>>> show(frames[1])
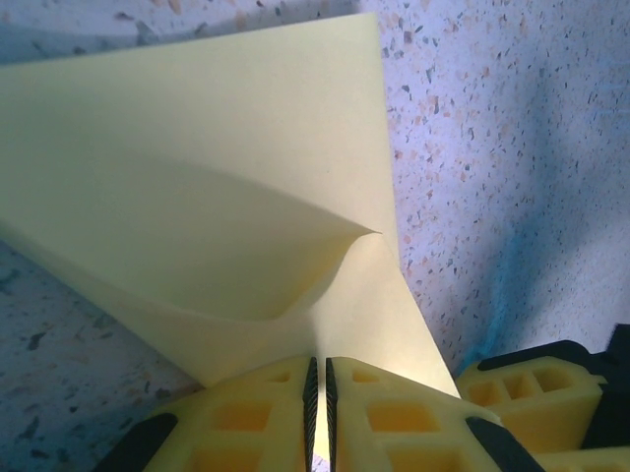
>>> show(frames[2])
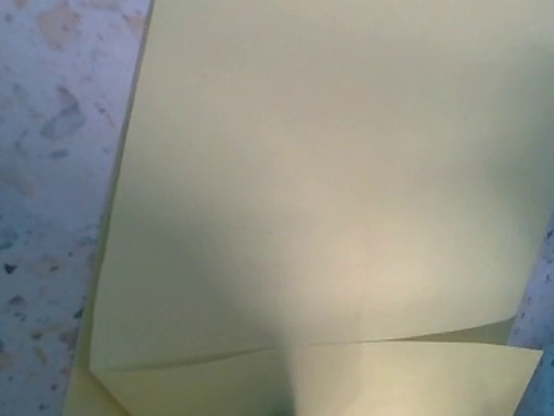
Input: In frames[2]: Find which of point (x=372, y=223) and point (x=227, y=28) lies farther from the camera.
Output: Point (x=372, y=223) is farther.
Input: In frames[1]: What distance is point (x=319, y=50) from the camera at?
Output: Somewhere near 7.6 cm.
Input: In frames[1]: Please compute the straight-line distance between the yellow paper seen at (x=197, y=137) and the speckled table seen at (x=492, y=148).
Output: I'd say 10.7 cm.
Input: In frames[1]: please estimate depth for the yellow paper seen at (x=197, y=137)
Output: Around 6.3 cm.
